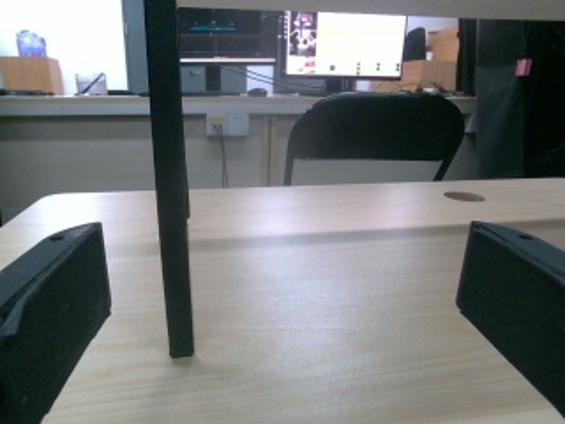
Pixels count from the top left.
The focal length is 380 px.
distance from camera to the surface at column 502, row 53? approximately 1.39 m
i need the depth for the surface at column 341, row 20 approximately 1.77 m
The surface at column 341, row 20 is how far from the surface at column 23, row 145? approximately 1.45 m
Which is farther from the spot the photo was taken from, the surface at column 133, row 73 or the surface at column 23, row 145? the surface at column 133, row 73
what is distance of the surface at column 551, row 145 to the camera approximately 1.44 m
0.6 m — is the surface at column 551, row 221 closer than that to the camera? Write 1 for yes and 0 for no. 1
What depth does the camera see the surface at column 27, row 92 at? approximately 1.60 m
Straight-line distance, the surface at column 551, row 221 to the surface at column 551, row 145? approximately 1.22 m
